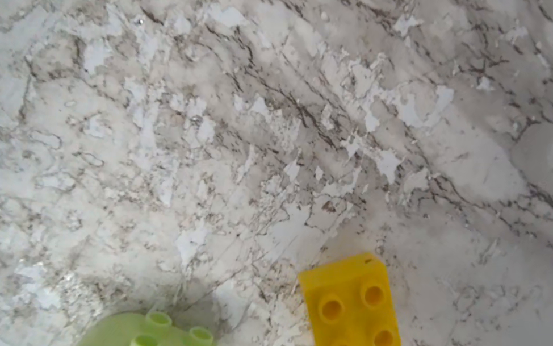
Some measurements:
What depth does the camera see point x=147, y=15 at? 14.4 cm
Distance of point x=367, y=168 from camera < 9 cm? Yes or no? no
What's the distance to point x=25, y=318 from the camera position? 14.8 cm
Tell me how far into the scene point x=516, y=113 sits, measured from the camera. 16.0 cm
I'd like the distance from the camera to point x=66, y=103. 14.4 cm
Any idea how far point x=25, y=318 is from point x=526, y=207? 20.7 cm
